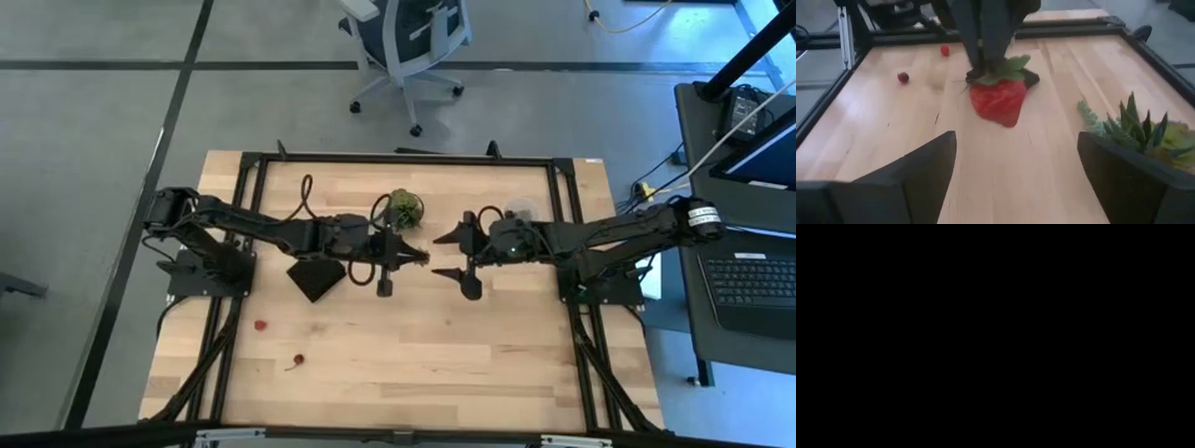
the red plastic strawberry near [997, 101] camera range:
12 cm
distance point [1159, 186] to the red plastic strawberry near [997, 101]:
8 cm
Euclidean point [884, 78]–point [883, 62]:
7 cm
point [982, 182] depth:
28 cm
point [1190, 41] range from camera:
208 cm
point [883, 62] distance from viewpoint:
51 cm
